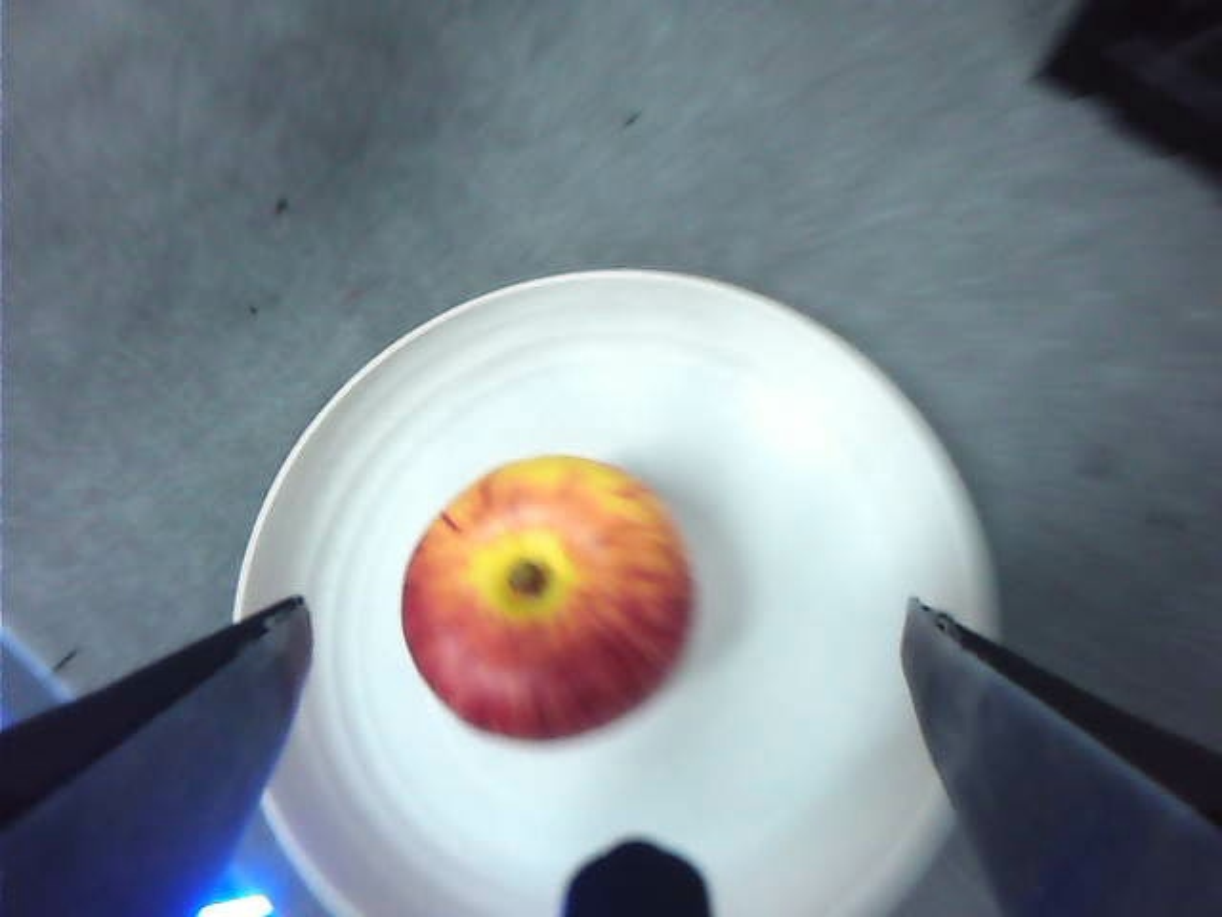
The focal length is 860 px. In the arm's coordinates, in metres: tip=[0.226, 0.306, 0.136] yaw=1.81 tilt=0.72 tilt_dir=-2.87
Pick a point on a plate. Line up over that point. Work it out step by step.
Plate: pixel (774, 765)
Going straight down, the gripper lands at: (628, 662)
Gap right in the image ≈ 0.040 m
Gap up in the image ≈ -0.020 m
Image right, in the arm's axes = (cos(yaw), sin(yaw)) = (cos(1.81), sin(1.81)) = (-0.237, 0.972)
Image up, in the arm's axes = (-sin(yaw), cos(yaw)) = (-0.972, -0.237)
Move = gap right * image right + gap up * image up = 0.040 * (-0.237, 0.972) + (-0.020) * (-0.972, -0.237) = (0.010, 0.044) m
Goal = tip + move = (0.226, 0.306) + (0.010, 0.044) = (0.236, 0.350) m
Distance to move = sqrt(0.010^2 + 0.044^2) = 0.045 m
Already lined up (within 0.02 m)? 0.045 >= 0.02, so no
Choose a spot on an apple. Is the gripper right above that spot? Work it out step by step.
Apple: pixel (548, 581)
Going straight down, the gripper lands at: (628, 662)
Gap right in the image ≈ -0.018 m
Gap up in the image ≈ 0.017 m
Image right, in the arm's axes = (cos(yaw), sin(yaw)) = (cos(1.81), sin(1.81)) = (-0.237, 0.972)
Image up, in the arm's axes = (-sin(yaw), cos(yaw)) = (-0.972, -0.237)
Move = gap right * image right + gap up * image up = -0.018 * (-0.237, 0.972) + 0.017 * (-0.972, -0.237) = (-0.012, -0.022) m
Goal = tip + move = (0.226, 0.306) + (-0.012, -0.022) = (0.214, 0.284) m
Distance to move = sqrt((-0.012)^2 + (-0.022)^2) = 0.025 m
Lined up (within 0.02 m)? 0.025 >= 0.02, so no
